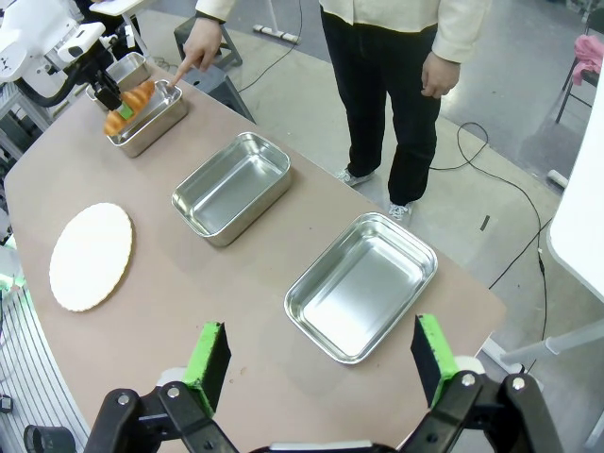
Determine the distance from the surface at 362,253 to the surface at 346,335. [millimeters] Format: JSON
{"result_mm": 120}
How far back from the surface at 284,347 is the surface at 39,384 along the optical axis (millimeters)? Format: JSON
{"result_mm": 174}
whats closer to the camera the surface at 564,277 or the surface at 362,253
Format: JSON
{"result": "surface at 362,253"}
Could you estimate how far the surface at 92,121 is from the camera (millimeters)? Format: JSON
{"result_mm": 783}
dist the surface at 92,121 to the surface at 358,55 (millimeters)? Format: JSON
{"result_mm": 765}
